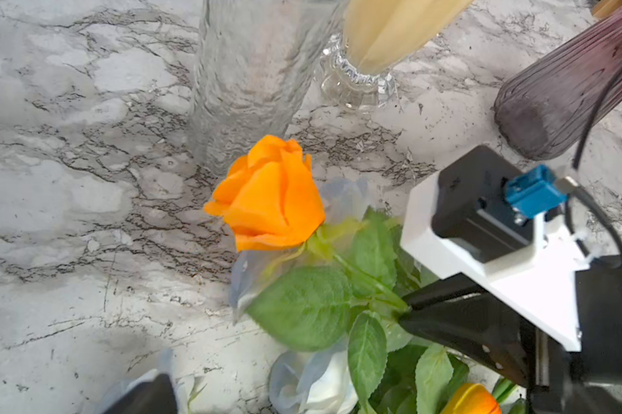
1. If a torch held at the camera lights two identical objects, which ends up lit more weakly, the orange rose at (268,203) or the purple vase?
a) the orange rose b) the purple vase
b
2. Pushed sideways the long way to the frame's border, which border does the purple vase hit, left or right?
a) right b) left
b
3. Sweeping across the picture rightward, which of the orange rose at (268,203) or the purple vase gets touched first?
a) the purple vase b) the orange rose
b
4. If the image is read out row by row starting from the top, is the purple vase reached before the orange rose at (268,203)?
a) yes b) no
a
